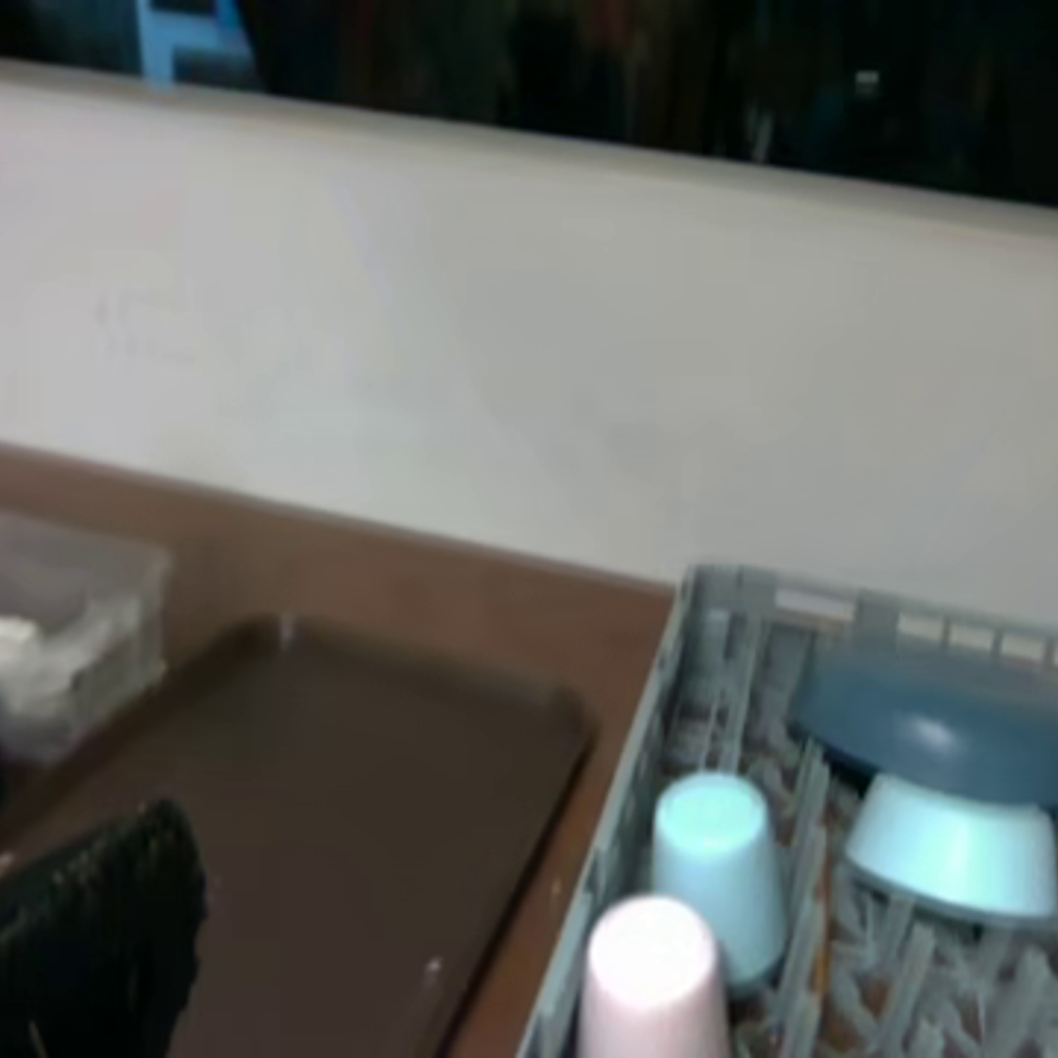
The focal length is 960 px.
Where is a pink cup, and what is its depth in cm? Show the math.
Position in the image: (650, 1012)
Opposite edges: (586, 977), (718, 977)
Span in the image = 718 - 586 = 132 px
Actual span ≈ 5.6 cm
Distance = focal length × actual span / span in the image = 960 × 5.6 / 132 = 40.7 cm
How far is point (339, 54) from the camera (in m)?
0.835
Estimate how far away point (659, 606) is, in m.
0.868
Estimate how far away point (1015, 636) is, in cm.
71.4
